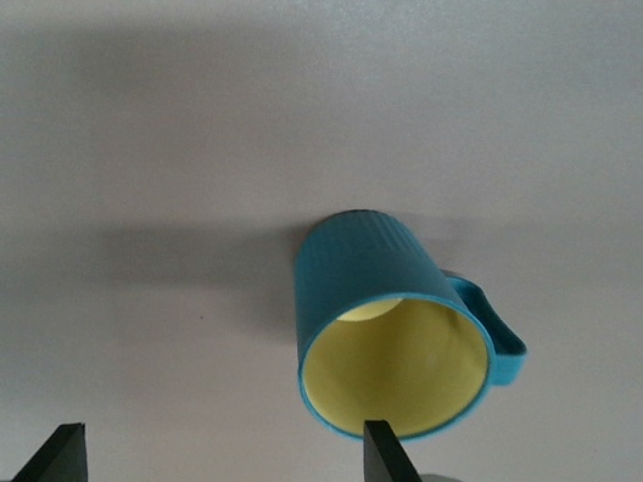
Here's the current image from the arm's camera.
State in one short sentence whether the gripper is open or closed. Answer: The gripper is open.
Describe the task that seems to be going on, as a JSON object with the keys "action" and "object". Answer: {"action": "pick up", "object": "blue mug with a yellow inside"}
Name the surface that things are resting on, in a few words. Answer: a plain, smooth grey surface
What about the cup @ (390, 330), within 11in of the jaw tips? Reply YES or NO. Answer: YES
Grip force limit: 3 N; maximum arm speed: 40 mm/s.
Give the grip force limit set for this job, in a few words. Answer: 3 N
